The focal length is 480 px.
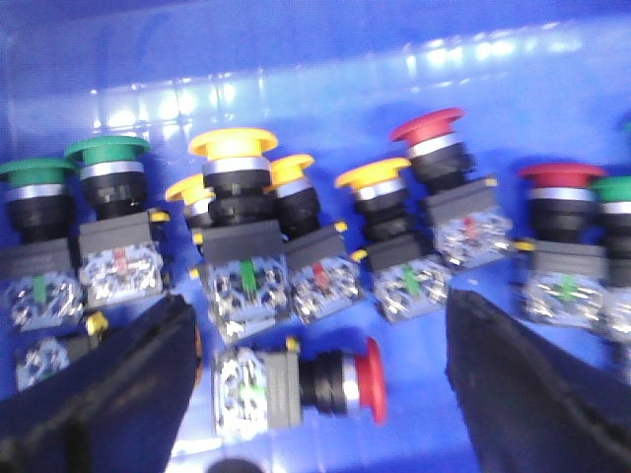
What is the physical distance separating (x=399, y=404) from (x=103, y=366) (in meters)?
0.196

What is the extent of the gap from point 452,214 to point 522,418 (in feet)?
0.513

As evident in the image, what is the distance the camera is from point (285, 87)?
10.29 inches

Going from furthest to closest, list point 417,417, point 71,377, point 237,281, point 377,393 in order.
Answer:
point 417,417, point 377,393, point 237,281, point 71,377

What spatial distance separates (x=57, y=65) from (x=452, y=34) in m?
0.211

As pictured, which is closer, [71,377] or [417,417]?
[71,377]

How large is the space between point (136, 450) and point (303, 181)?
0.158m

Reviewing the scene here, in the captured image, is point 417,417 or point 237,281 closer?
point 237,281

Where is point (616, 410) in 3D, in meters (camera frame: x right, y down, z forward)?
(0.040, 0.026, 0.065)

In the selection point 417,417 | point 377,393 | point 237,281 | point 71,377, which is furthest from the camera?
point 417,417

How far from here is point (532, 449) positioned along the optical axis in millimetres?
74

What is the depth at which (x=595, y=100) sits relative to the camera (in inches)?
10.43

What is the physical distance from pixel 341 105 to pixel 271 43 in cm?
5.1

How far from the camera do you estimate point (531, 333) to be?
0.092 meters

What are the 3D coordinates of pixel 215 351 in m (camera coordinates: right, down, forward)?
(-0.049, 0.066, 0.236)

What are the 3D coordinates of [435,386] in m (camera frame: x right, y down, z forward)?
(0.060, 0.086, 0.248)

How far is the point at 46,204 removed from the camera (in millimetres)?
218

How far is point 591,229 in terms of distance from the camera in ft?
0.774

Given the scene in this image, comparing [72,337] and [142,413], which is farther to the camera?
[72,337]

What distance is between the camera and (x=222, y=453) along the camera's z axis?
0.784ft

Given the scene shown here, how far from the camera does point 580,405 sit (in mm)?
66

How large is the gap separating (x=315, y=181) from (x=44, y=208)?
12.7cm

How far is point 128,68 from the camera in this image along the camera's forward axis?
0.258 m
